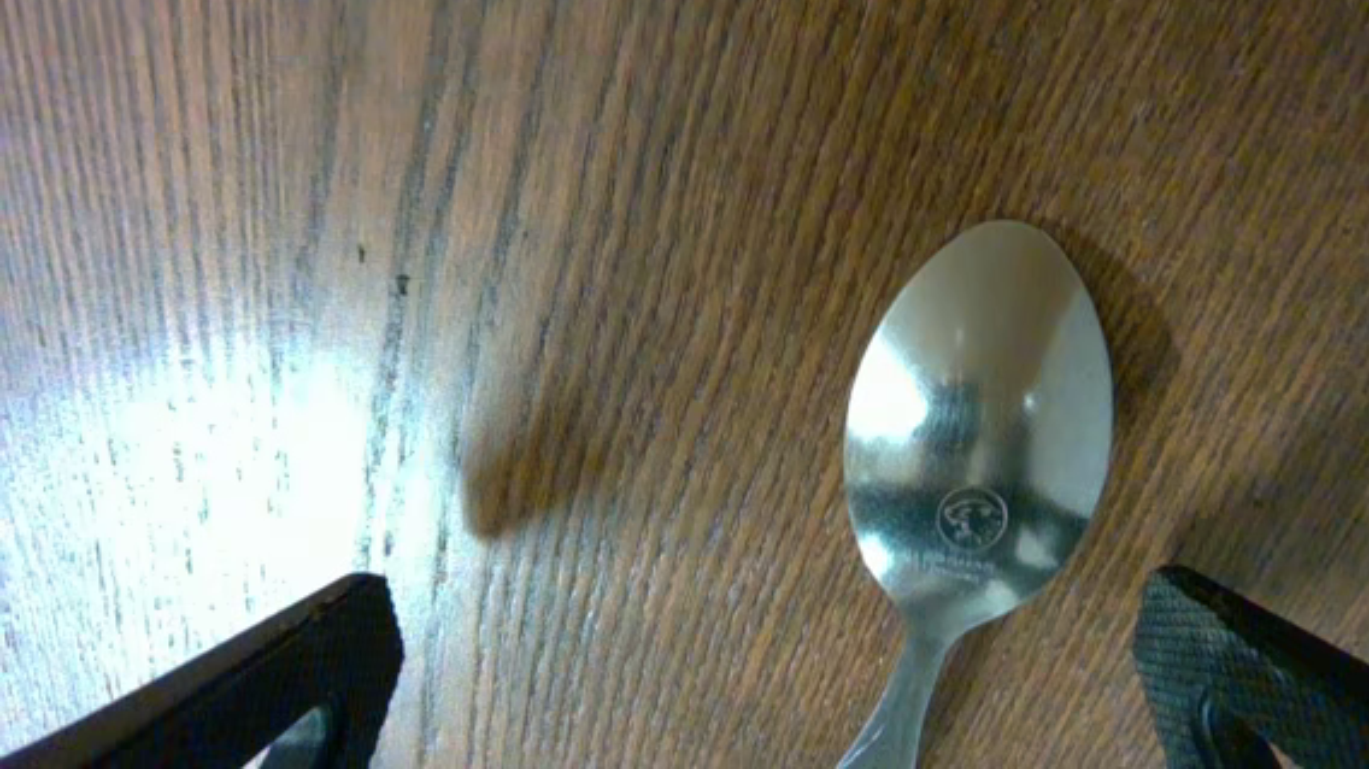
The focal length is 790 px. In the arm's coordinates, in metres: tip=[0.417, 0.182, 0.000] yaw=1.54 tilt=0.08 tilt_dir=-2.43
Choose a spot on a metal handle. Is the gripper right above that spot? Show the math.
Metal handle: at (907, 676)
Where the gripper would land: (770, 563)
Gap right in the picture ≈ 0.017 m
Gap up in the picture ≈ -0.002 m
Picture right, in the arm's axes = (cos(yaw), sin(yaw)) = (cos(1.54), sin(1.54)) = (0.031, 1.000)
Picture up, in the arm's axes = (-sin(yaw), cos(yaw)) = (-1.000, 0.031)
Move = gap right × picture right + gap up × picture up = 0.017 × (0.031, 1.000) + (-0.002) × (-1.000, 0.031) = (0.003, 0.017) m
New position = tip + move = (0.417, 0.182) + (0.003, 0.017) = (0.420, 0.199) m
Length of the move = √(0.003² + 0.017²) = 0.017 m
Lined up (within 0.02 m)? 0.017 < 0.02, so yes
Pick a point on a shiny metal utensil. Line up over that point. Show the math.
Shiny metal utensil: at (982, 391)
Where the gripper would land: (770, 563)
Gap right in the picture ≈ 0.023 m
Gap up in the picture ≈ 0.031 m
Picture right, in the arm's axes = (cos(yaw), sin(yaw)) = (cos(1.54), sin(1.54)) = (0.031, 1.000)
Picture up, in the arm's axes = (-sin(yaw), cos(yaw)) = (-1.000, 0.031)
Move = gap right × picture right + gap up × picture up = 0.023 × (0.031, 1.000) + 0.031 × (-1.000, 0.031) = (-0.030, 0.024) m
New position = tip + move = (0.417, 0.182) + (-0.030, 0.024) = (0.387, 0.206) m
Length of the move = √((-0.030)² + 0.024²) = 0.038 m
Already lined up (within 0.02 m)? 0.038 ≥ 0.02, so no
